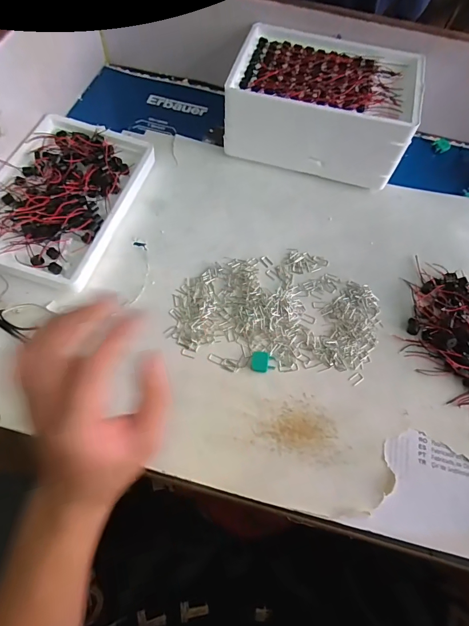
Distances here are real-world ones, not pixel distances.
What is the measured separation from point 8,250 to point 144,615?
1.488 ft

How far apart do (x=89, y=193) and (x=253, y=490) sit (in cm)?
39.3

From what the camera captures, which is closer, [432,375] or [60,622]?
[60,622]

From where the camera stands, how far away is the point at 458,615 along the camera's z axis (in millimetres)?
448

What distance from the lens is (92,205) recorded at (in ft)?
1.440

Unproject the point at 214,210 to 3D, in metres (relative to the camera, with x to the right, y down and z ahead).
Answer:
(-0.027, -0.137, 0.479)

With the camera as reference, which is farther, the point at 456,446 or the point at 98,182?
the point at 98,182

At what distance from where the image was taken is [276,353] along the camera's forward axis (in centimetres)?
39.9

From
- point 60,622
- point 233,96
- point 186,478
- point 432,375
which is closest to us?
point 60,622

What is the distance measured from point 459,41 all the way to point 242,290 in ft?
1.429

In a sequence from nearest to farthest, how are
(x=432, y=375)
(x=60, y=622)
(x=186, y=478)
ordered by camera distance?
1. (x=60, y=622)
2. (x=186, y=478)
3. (x=432, y=375)

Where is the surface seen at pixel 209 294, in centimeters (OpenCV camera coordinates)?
(-3.0, -2.1, 42.5)

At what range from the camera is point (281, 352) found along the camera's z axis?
0.399 metres

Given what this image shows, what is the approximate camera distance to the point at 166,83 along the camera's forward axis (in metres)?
0.595

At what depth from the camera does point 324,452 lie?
14.04 inches

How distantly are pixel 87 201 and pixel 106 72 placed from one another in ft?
0.996

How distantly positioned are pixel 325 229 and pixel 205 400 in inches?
10.91

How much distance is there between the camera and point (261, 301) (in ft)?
1.379

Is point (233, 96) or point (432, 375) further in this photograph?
point (233, 96)

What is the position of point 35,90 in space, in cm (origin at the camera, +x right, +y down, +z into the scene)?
(-26.6, -29.7, 48.0)

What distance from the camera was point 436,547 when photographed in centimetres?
32.2

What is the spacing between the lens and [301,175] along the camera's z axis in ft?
1.661

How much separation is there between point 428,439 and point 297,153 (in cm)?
38.5
